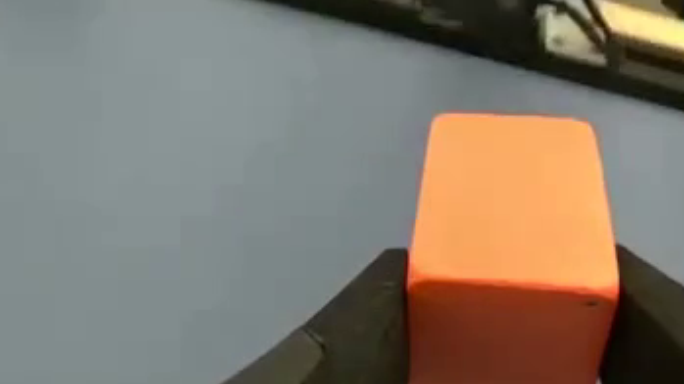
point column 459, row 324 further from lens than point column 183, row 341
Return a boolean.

False

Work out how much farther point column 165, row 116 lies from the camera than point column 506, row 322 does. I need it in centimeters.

28.5 centimetres farther.

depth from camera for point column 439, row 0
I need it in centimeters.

16.2 centimetres, roughly.

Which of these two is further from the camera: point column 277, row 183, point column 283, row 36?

Point column 283, row 36 is the more distant one.

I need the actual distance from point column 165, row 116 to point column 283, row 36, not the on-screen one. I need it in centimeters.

Looks like 12.1 centimetres.

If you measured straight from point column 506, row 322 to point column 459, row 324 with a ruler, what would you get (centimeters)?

Somewhere around 0.7 centimetres.

